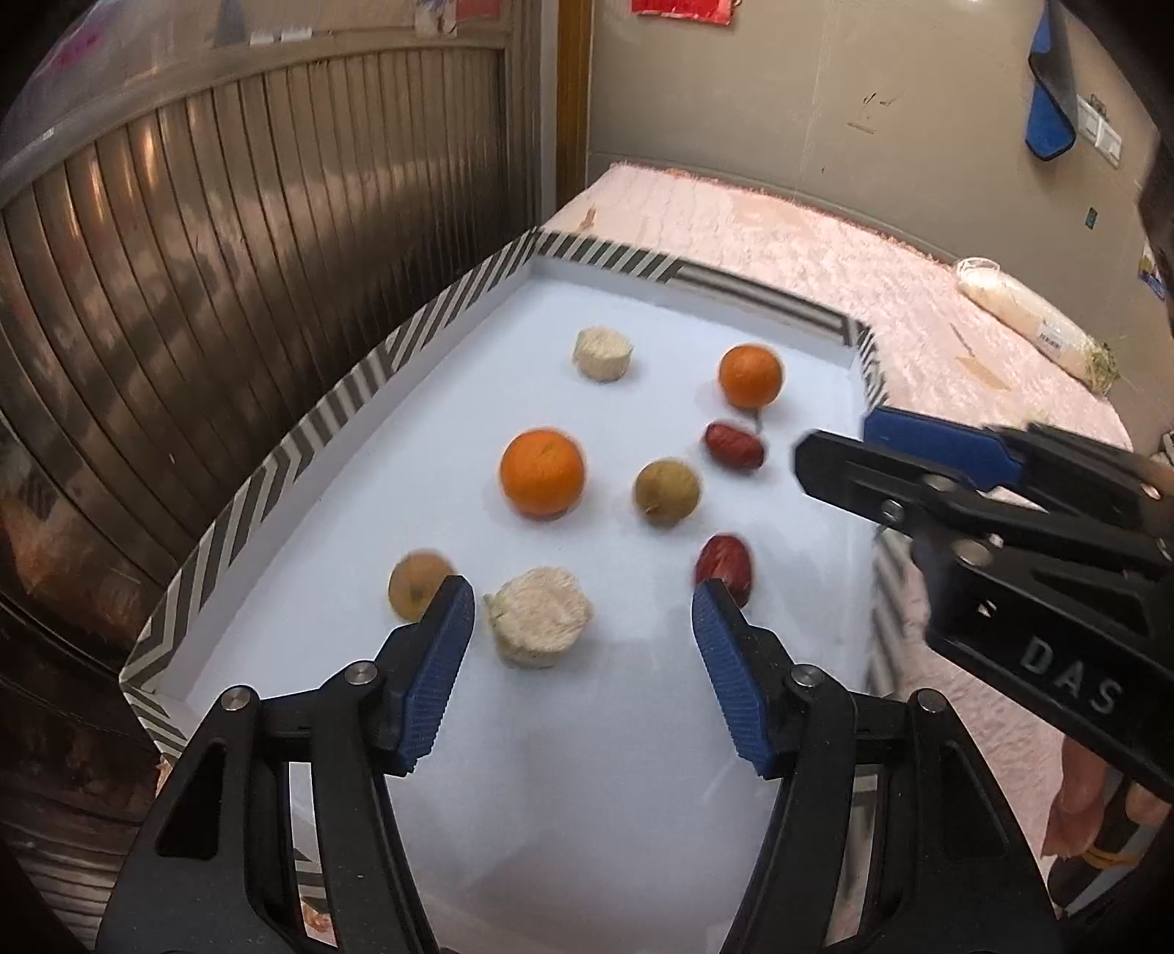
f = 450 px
width across the orange at [544, 472] = 30 mm
